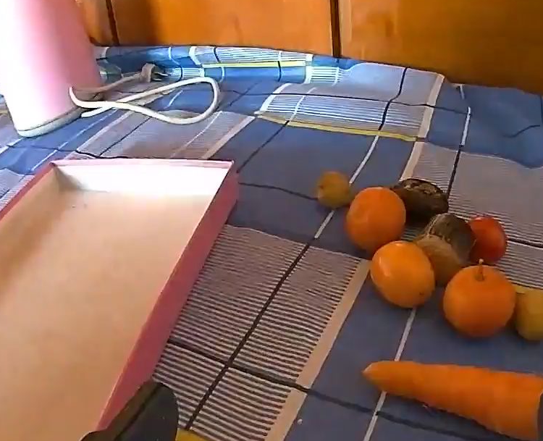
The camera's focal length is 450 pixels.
dist the point at (209, 337) to the point at (258, 179) (mm) = 158
depth reading for the point at (426, 118) (mm) = 389
lens-to-point at (258, 179) distance (mm) = 360
camera range gap the point at (284, 29) over the point at (209, 337) (mm) = 303
the point at (368, 312) z distance from camera (mm) = 238
depth to the point at (22, 251) (mm) = 317
